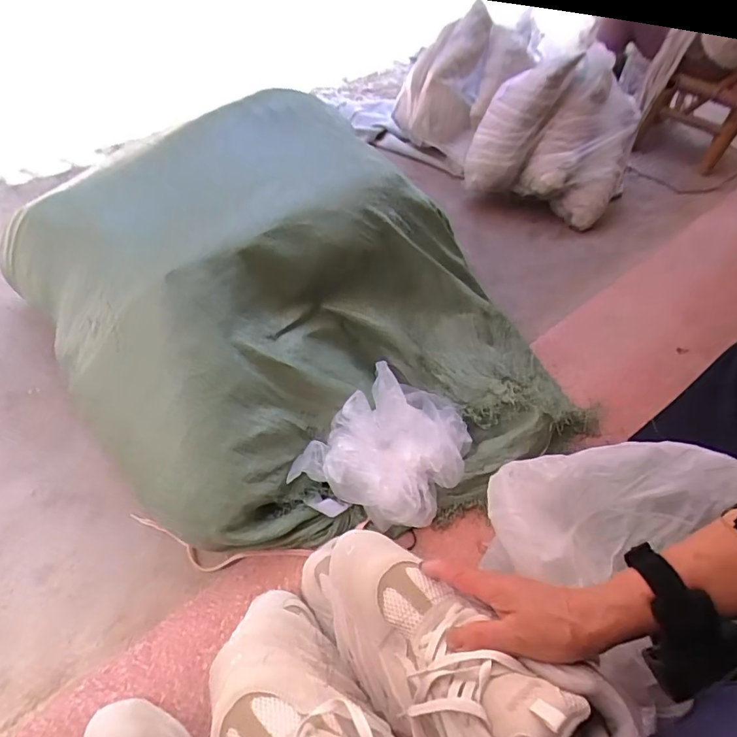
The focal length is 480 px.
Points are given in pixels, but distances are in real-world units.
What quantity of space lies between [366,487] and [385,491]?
0.089ft

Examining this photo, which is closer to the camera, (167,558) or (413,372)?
(167,558)

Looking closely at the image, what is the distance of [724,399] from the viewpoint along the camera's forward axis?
500 mm

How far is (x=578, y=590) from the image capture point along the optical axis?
1.161 feet

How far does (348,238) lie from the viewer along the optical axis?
2.477ft

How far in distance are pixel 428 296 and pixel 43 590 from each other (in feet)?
2.335

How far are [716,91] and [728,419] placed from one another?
158.4 centimetres

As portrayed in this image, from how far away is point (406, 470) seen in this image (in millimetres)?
666

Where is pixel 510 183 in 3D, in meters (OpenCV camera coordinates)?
(0.399, -0.520, 1.336)

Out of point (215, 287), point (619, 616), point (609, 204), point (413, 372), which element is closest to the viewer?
point (619, 616)

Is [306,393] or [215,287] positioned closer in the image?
[215,287]

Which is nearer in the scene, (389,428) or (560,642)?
(560,642)

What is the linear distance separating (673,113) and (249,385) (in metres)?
1.969

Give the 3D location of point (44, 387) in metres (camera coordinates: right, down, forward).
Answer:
(-0.578, 0.033, 0.849)

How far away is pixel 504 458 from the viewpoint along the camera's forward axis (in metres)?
0.733

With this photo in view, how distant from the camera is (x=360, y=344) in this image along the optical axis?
79.6cm

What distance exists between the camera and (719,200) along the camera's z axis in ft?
4.902

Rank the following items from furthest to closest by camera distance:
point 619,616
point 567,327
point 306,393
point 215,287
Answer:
point 567,327
point 306,393
point 215,287
point 619,616

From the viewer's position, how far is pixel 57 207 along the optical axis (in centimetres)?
72.6

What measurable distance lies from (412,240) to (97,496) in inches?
25.39

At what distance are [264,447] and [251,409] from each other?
0.054 meters

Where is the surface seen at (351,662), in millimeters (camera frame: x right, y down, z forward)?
(-17, 305, 494)

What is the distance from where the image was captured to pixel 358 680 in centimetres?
48.6
